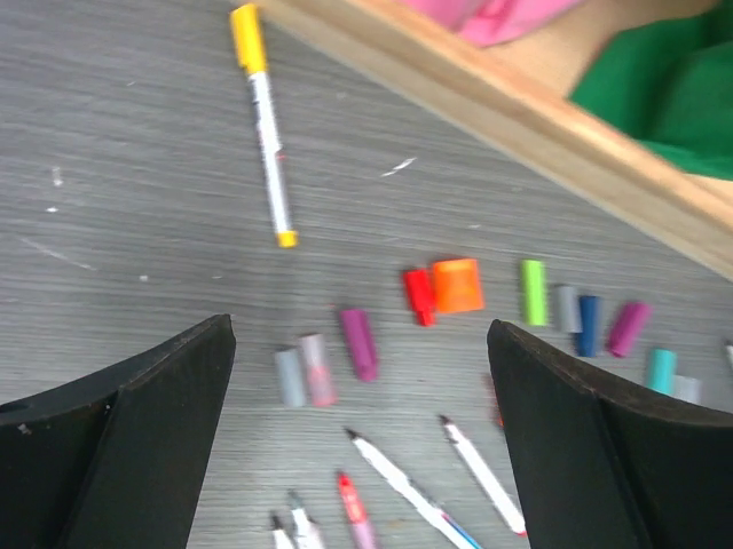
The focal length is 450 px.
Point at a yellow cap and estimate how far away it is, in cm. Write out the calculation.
Position in the image: (245, 23)
Opposite edges: (233, 41), (261, 36)
Size in pixels = sqrt((261 - 233)^2 + (41 - 36)^2) = 28 px
True size: about 1.6 cm
Depth = focal length * true size / size in pixels = 450 * 1.6 / 28 = 25.7 cm
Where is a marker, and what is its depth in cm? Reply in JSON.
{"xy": [464, 446], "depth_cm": 26.3}
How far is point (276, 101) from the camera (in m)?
0.262
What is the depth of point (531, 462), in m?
0.111
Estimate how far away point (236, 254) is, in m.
0.247
